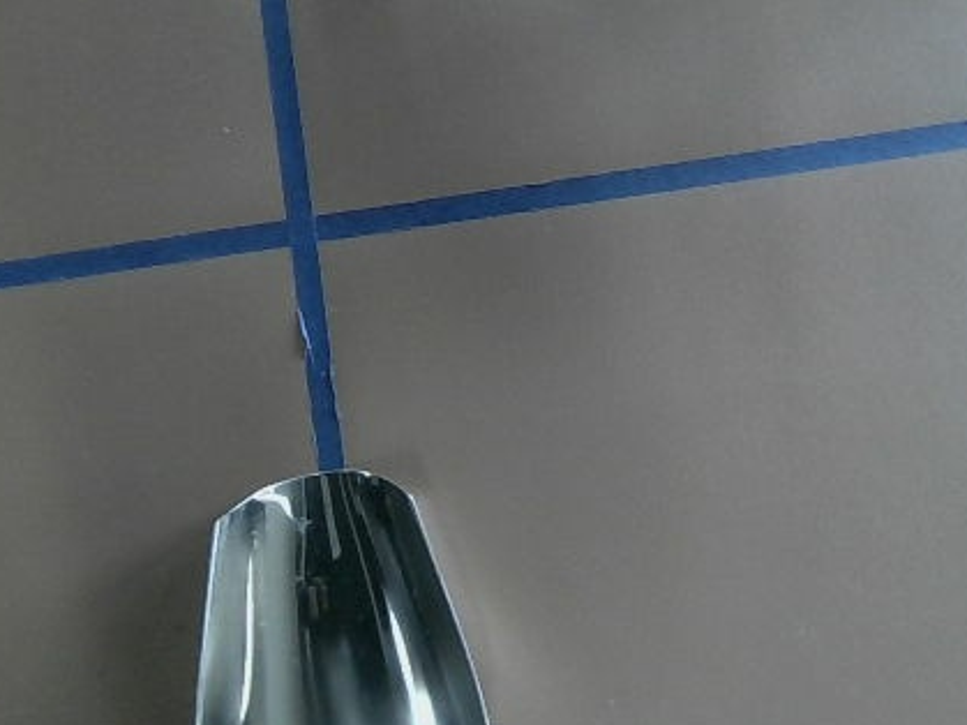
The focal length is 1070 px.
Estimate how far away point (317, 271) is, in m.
0.392
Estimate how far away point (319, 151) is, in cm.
39.4
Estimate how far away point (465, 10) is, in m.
0.395
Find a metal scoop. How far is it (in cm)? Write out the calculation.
Pixel: (340, 723)
Edge pixels: (197, 723), (485, 723)
Size in pixels = 485 − 197 = 288 px
Physical size ≈ 9.5 cm
Distance from the camera = focal length × physical size ÷ size in pixels = 1070 × 9.5 ÷ 288 = 35.3 cm
